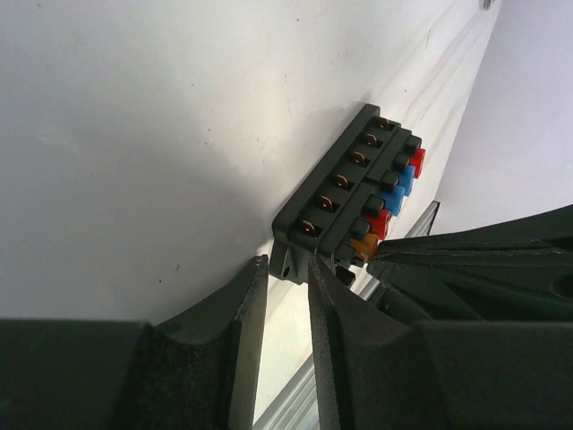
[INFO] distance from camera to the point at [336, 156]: 16.6 centimetres
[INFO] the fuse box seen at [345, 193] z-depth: 16.0 centimetres
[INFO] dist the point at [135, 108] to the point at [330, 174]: 10.1 centimetres
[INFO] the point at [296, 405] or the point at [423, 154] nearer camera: the point at [423, 154]
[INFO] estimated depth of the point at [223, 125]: 10.4 centimetres
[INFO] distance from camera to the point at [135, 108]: 7.8 centimetres
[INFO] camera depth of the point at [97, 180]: 7.6 centimetres
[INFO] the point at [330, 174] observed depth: 16.3 centimetres
